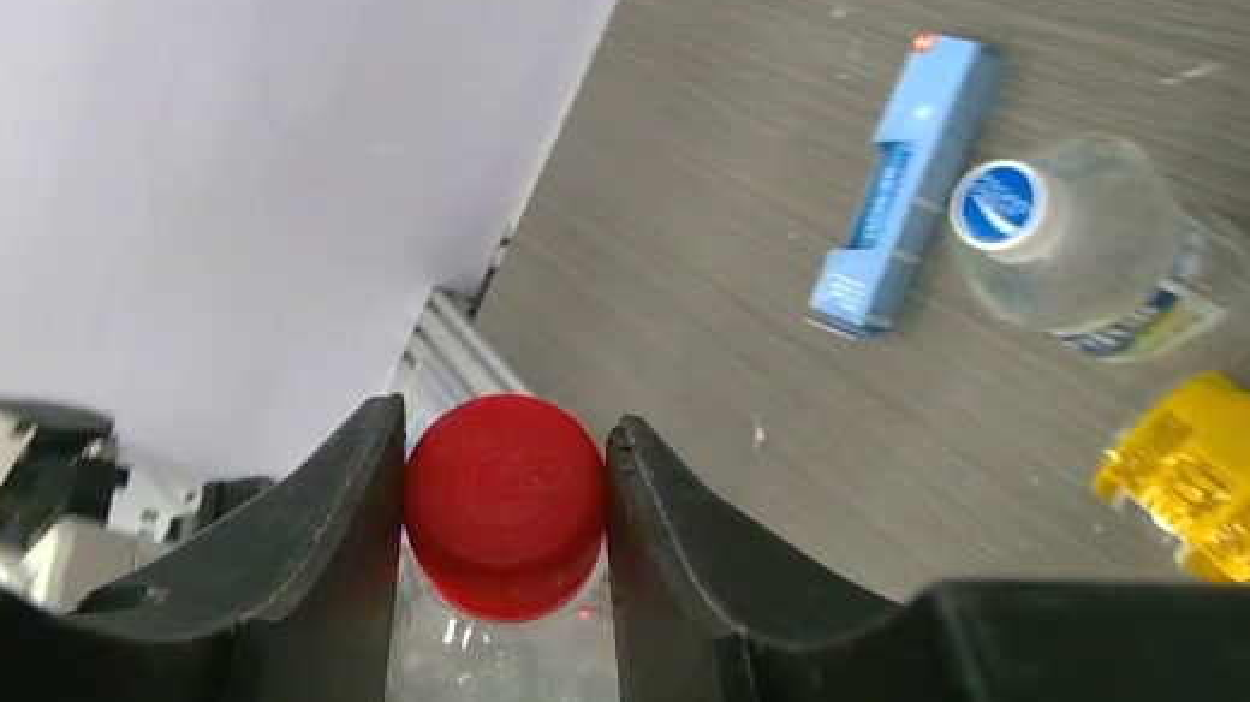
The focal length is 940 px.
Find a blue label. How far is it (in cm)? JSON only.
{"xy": [996, 205], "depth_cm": 29.2}
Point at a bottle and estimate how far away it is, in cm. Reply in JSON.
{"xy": [1082, 251], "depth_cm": 29.4}
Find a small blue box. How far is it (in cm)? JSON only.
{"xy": [948, 82], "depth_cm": 49.0}
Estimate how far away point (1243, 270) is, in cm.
33.8
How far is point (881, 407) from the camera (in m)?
0.528
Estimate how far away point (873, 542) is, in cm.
51.8
